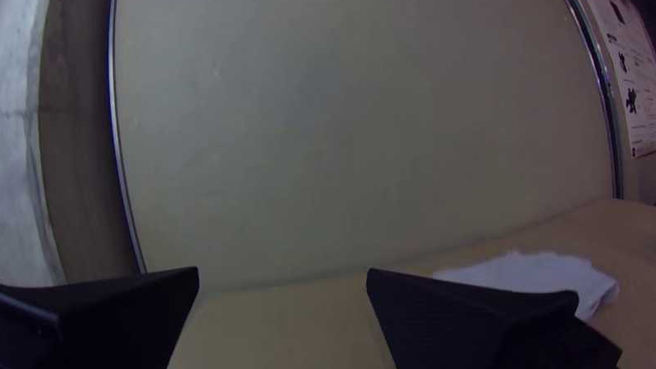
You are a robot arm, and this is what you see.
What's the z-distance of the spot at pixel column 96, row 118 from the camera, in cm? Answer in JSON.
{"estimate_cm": 48.8}

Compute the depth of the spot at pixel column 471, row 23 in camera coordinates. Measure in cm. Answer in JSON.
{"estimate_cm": 57.5}

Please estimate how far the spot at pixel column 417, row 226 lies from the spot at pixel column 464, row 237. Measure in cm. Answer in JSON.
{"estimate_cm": 12.7}

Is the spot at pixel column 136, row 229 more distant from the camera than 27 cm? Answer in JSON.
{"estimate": true}

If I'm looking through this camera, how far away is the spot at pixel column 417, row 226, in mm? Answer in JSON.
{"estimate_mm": 590}

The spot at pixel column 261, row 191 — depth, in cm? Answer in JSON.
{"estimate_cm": 57.0}

